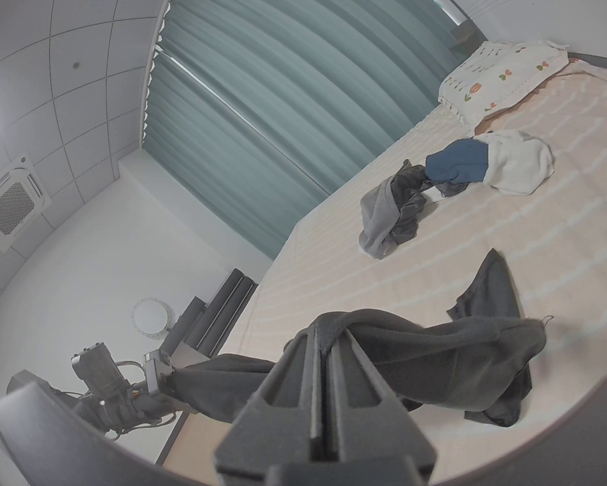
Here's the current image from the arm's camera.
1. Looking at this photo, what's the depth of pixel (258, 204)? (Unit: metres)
around 2.46 m
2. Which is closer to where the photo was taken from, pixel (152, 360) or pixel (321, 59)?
pixel (152, 360)
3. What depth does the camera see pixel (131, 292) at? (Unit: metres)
around 2.29 m
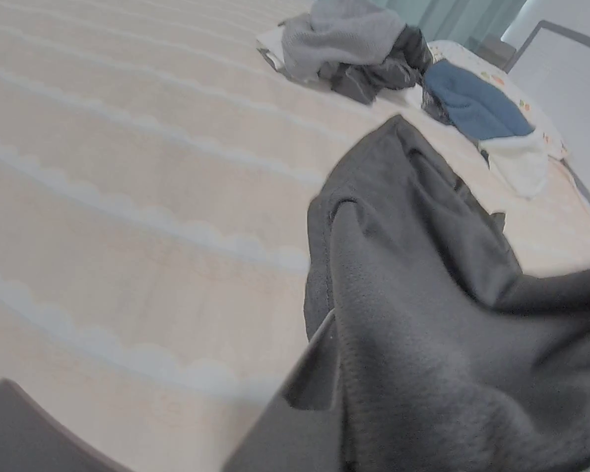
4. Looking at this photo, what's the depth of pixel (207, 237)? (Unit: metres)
around 0.16 m
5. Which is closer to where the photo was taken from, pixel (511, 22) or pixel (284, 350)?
pixel (284, 350)
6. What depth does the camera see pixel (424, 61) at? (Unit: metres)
around 0.34 m
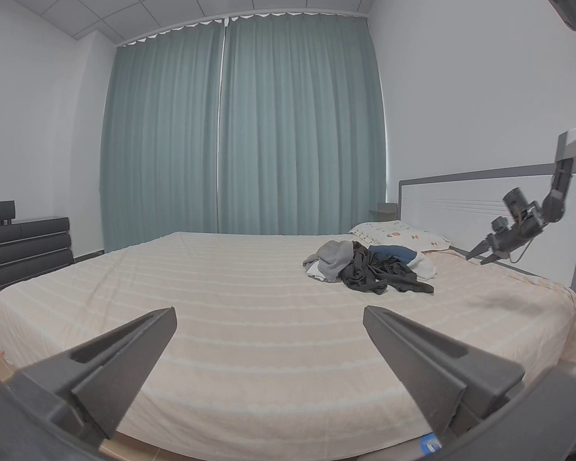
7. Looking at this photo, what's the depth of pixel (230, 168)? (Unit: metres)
around 1.88 m
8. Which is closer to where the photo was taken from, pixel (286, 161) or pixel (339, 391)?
pixel (339, 391)
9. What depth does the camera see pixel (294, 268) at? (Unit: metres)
around 0.90 m
